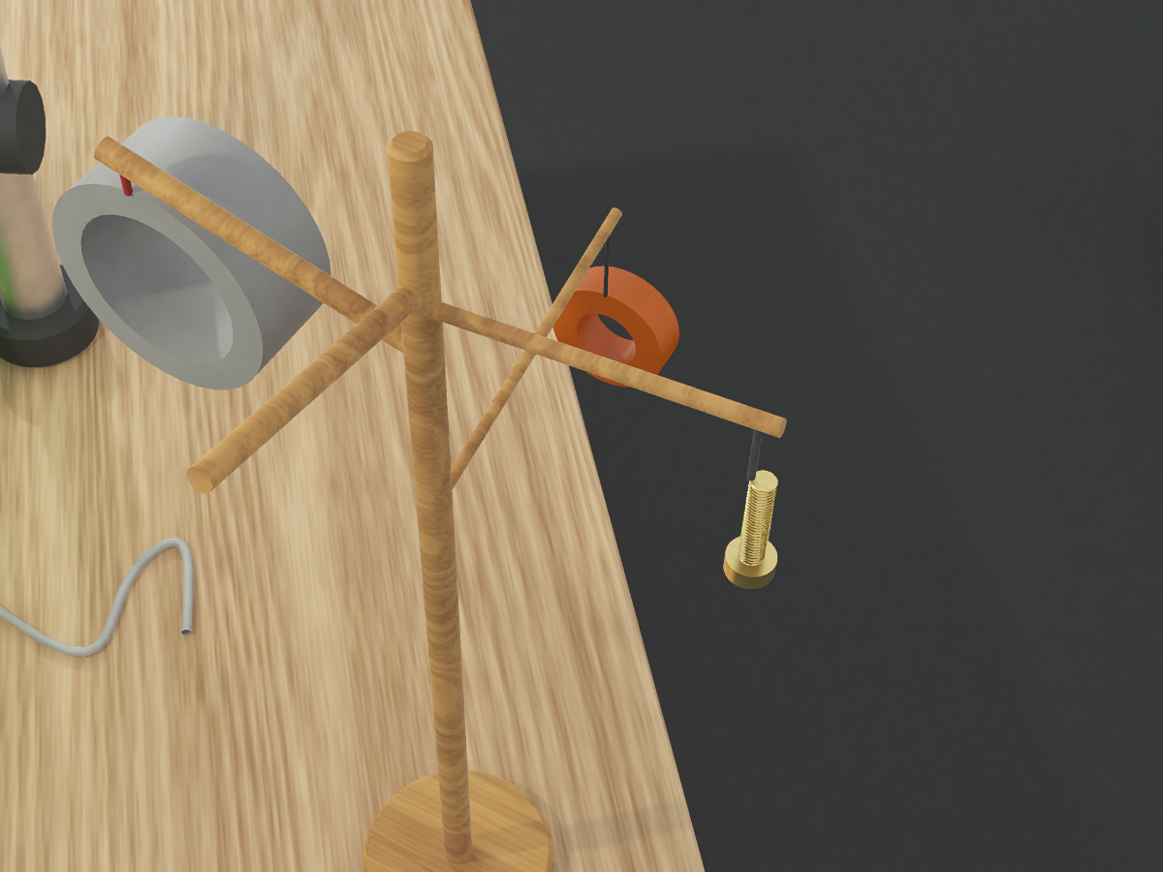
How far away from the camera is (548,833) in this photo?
940 mm

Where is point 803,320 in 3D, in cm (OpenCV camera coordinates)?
(30.2, -15.7, 229.7)

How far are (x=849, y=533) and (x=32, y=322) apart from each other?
3.812 feet

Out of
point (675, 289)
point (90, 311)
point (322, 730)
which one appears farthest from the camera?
point (675, 289)

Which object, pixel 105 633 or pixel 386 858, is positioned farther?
pixel 105 633

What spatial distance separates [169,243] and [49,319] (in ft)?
1.497

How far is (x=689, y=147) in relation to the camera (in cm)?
252.7

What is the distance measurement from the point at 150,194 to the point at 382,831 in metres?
0.427

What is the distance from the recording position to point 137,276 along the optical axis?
0.727m

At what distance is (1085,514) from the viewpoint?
208.8cm

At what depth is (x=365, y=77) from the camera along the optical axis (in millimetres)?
1395

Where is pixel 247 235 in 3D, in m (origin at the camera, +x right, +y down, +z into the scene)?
(-0.124, -0.074, 0.629)

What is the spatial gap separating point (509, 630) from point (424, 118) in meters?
0.499

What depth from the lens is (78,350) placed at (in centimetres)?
117.8

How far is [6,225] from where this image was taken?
3.586 ft

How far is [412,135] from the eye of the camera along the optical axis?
554 mm

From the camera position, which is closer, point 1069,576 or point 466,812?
point 466,812
